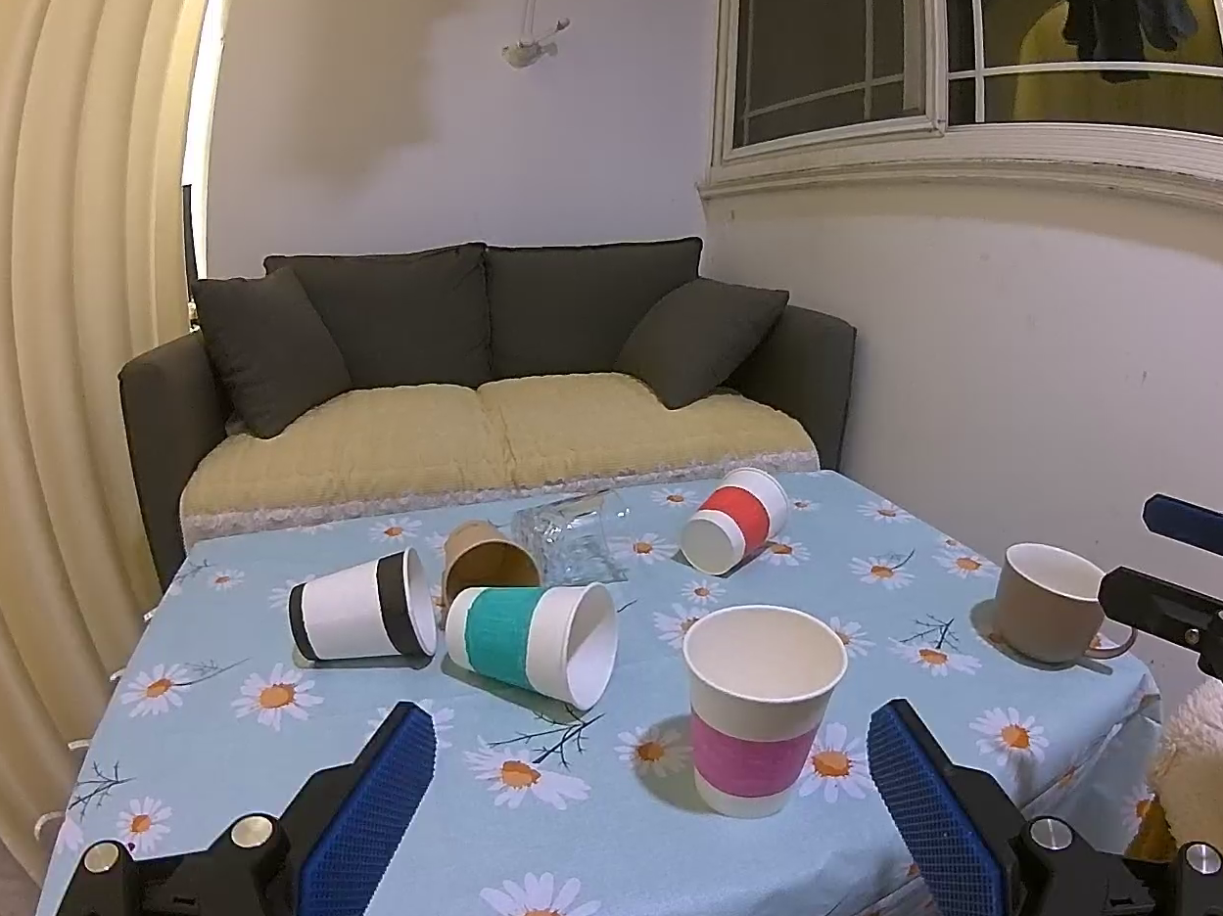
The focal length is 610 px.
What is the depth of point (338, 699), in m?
0.34
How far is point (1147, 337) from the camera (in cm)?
55.3
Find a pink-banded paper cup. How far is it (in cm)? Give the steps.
Position in the image: (763, 667)
Endpoints: (690, 717), (827, 704)
Size in pixels = √((827 - 690)² + (717 - 704)²) = 138 px
Actual size ≈ 6.1 cm
Distance = focal length × actual size / size in pixels = 610 × 6.1 / 138 = 27.0 cm
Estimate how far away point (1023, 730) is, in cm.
33.5
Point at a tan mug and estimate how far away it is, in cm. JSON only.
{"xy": [1046, 601], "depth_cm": 37.7}
